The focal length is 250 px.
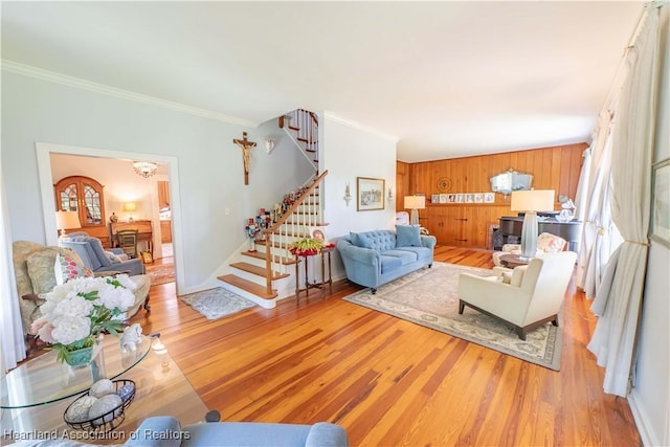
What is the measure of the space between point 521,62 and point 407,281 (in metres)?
3.32

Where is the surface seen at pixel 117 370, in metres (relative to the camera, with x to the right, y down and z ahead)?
(-1.34, 0.90, 1.55)

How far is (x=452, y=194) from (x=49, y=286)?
878 centimetres

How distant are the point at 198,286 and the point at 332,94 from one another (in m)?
3.60

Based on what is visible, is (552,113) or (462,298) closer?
(462,298)

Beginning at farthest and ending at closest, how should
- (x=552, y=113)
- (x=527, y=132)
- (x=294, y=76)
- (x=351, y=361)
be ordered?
(x=527, y=132), (x=552, y=113), (x=294, y=76), (x=351, y=361)

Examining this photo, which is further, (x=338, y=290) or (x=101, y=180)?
(x=101, y=180)

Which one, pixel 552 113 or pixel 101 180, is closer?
pixel 552 113

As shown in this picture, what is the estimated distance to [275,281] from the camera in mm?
3748

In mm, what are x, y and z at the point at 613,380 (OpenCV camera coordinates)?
(1917, 1079, 1722)

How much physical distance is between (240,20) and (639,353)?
3.74 m

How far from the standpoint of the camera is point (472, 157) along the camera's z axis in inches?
299

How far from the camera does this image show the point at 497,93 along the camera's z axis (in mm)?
3346

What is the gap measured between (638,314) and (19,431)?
3777 millimetres

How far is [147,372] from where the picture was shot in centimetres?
185

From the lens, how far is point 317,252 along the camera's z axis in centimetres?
368

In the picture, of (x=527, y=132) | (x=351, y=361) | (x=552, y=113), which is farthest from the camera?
(x=527, y=132)

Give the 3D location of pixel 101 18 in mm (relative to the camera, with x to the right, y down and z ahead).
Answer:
(-1801, -1579, 1929)

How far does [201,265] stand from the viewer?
4.14m

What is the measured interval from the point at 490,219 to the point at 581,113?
3717mm

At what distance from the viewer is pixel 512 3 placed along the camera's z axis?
5.95 ft

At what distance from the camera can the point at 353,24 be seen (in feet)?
6.59

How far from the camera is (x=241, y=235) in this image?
15.3 feet
